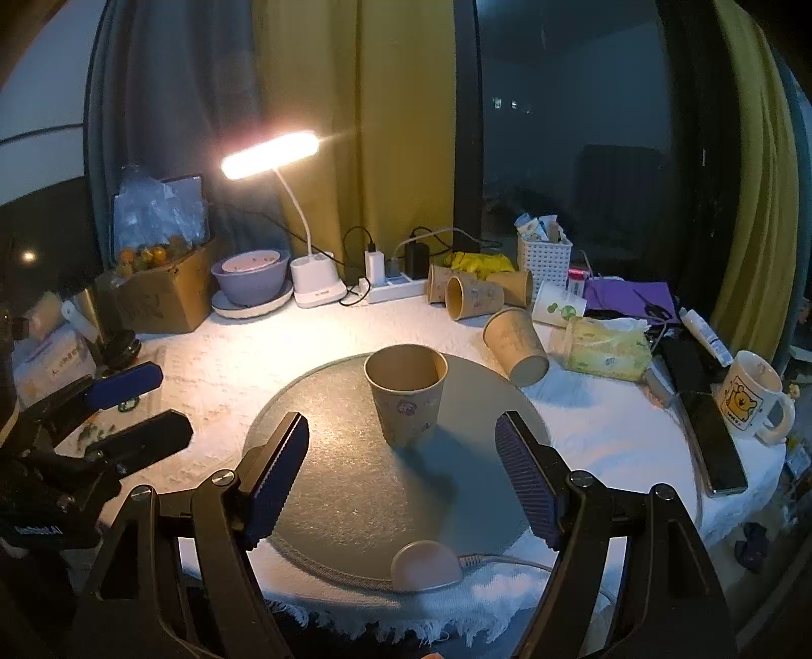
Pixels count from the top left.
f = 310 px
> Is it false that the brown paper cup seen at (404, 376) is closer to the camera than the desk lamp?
No.
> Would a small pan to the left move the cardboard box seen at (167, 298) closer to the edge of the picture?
No.
